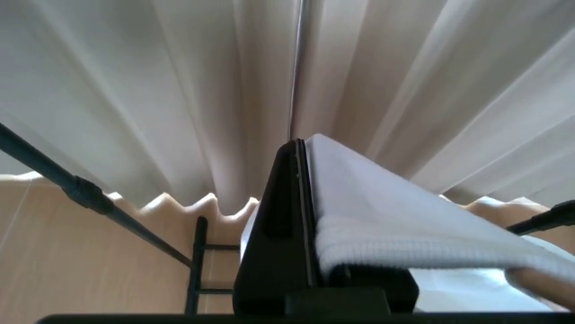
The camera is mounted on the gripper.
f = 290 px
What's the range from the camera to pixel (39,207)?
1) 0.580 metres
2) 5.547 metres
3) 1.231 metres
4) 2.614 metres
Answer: 3
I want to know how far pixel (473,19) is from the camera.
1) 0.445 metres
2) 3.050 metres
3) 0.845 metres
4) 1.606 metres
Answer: 1
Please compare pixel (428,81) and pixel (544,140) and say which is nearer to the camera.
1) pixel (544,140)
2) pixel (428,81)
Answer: 2
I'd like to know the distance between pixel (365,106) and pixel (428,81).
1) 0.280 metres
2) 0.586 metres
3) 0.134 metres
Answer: 3
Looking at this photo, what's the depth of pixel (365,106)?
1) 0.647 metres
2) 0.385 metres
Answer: 1
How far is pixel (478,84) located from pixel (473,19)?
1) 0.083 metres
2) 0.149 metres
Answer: 2
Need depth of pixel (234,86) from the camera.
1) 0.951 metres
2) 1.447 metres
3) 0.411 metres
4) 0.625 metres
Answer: 4
